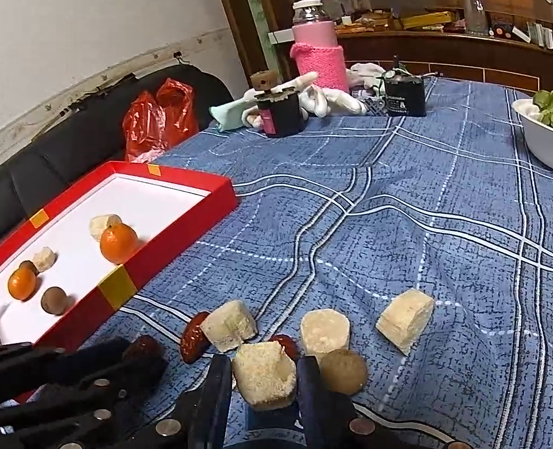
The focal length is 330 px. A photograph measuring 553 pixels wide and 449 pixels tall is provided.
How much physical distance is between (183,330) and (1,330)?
8.56 inches

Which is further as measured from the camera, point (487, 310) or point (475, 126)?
point (475, 126)

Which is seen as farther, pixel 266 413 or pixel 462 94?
pixel 462 94

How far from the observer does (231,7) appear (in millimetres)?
1412

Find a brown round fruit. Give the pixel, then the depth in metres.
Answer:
(343, 370), 0.130 metres

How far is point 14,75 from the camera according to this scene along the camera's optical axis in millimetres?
946

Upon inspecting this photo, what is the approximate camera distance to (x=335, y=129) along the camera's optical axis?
1.304 feet

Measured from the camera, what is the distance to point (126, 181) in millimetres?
423

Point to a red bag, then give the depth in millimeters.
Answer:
[157,118], 916 millimeters

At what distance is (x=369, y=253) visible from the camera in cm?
20.6

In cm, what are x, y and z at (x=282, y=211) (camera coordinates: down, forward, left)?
(-1.0, 26.3, -0.5)

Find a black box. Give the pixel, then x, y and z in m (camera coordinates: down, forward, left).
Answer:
[403,94], at (-0.181, 0.400, -0.170)

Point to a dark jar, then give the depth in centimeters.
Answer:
(280,113), 41.9 centimeters

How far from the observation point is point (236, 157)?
38.8 centimetres

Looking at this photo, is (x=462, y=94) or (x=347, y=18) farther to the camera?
(x=347, y=18)

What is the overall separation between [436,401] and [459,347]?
31mm

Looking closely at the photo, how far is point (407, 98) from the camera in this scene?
400 mm

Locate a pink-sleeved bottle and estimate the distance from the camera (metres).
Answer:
(315, 54), 0.470 metres

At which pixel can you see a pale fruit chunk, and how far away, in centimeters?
[265,375], 10.8 centimeters

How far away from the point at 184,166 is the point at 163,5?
60.39 inches

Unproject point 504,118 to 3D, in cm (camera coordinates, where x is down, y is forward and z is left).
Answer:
(-16.5, 36.7, -31.9)

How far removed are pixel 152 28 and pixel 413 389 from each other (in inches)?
70.53

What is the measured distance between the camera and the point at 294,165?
0.338m
